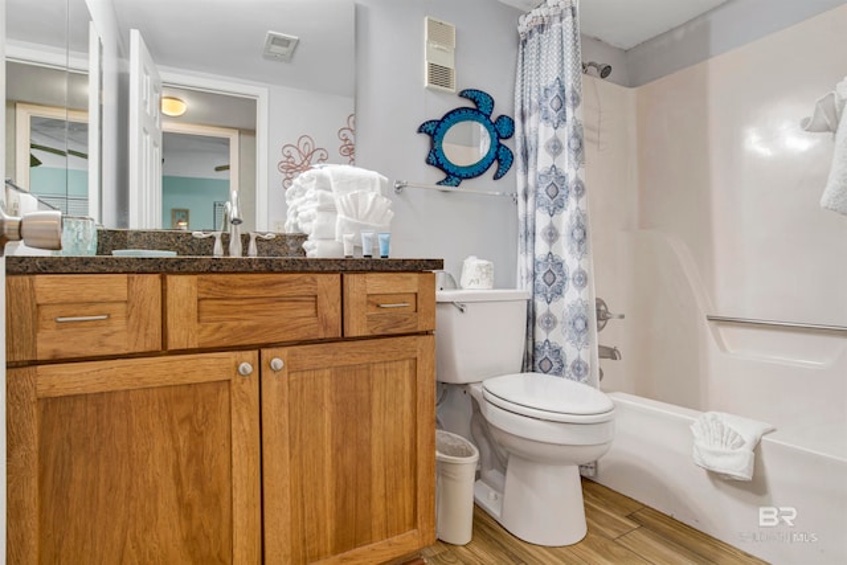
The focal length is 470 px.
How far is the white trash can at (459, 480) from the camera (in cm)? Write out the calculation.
Edge pixels: (456, 434), (456, 545)
Real size: about 37.2 cm
Size in the image = 545 - 434 = 111 px
Depth = focal length * real size / size in the image = 470 * 37.2 / 111 = 157.5 cm
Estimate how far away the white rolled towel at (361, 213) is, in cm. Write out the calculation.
Edge pixels: (336, 215), (393, 215)
Real size: about 18.8 cm
Size in the image = 393 - 336 = 57 px
Depth = focal length * real size / size in the image = 470 * 18.8 / 57 = 155.0 cm
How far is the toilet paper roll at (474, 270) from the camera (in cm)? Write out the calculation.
Edge pixels: (460, 272), (494, 272)
Real size: about 14.0 cm
Size in the image = 494 - 460 = 34 px
Depth = focal length * real size / size in the image = 470 * 14.0 / 34 = 193.5 cm
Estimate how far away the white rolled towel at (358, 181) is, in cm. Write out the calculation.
Edge pixels: (328, 180), (388, 180)
Real size: about 20.0 cm
Size in the image = 388 - 328 = 60 px
Depth = focal length * real size / size in the image = 470 * 20.0 / 60 = 156.7 cm
